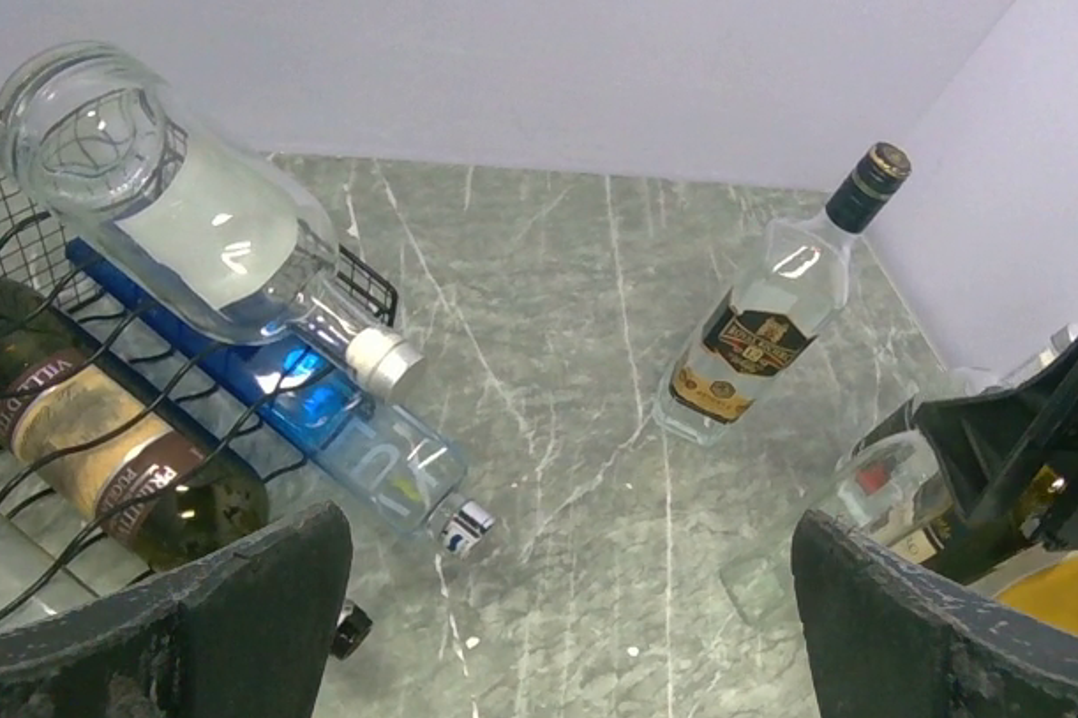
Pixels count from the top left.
How wide is the black-and-gold label at column 754, row 339 from the gripper's point of view?

6.4 cm

What's the depth of the dark wine bottle at column 203, row 510 in this frame?

40.4 cm

depth check: the black-and-gold label at column 754, row 339 vs the blue bottle at column 374, row 448, which is farther

the black-and-gold label

